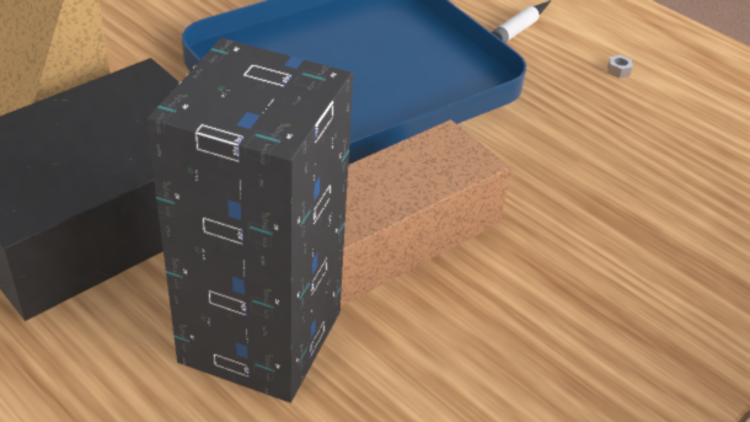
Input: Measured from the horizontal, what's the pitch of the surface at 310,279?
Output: 90°
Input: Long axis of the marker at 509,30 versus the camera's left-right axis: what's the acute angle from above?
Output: 50°
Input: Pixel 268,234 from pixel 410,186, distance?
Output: 0.182 m
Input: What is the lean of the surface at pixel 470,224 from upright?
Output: 0°
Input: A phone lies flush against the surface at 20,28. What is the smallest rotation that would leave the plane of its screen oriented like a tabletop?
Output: 62°
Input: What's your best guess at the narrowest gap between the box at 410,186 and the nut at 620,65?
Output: 0.215 m
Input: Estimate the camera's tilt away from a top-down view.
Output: 47°
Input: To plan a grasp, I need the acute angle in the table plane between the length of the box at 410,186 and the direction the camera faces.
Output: 49°
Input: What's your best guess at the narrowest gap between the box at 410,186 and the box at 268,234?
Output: 0.005 m
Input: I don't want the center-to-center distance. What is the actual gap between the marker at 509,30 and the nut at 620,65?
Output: 0.084 m
